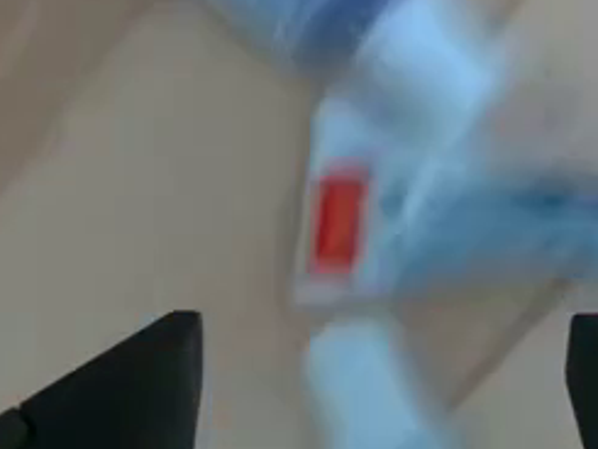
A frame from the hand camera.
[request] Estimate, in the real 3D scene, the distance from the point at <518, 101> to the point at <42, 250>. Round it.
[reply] 0.10 m
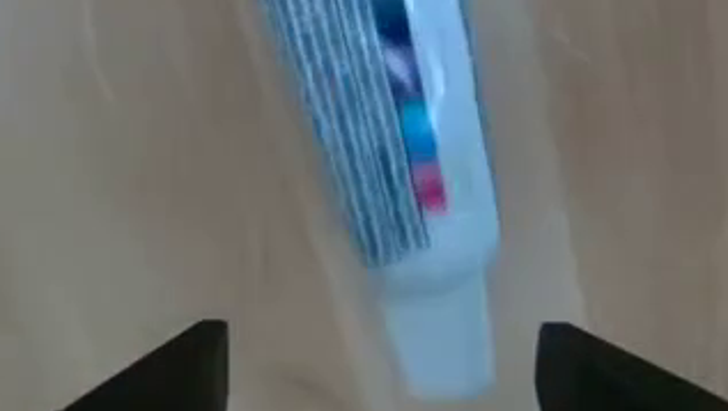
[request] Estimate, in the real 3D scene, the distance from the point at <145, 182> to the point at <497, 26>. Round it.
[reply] 0.06 m
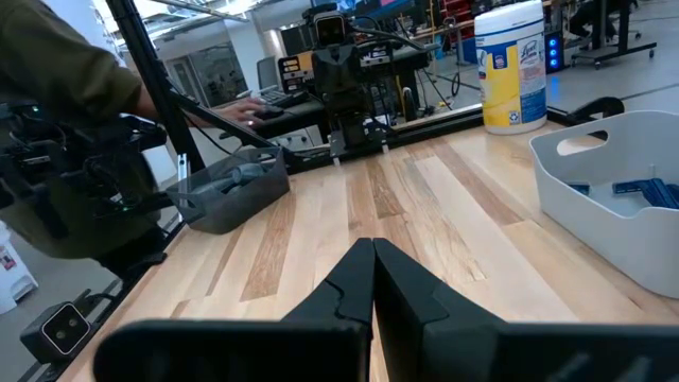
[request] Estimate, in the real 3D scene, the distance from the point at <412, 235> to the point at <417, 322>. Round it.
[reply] 0.36 m
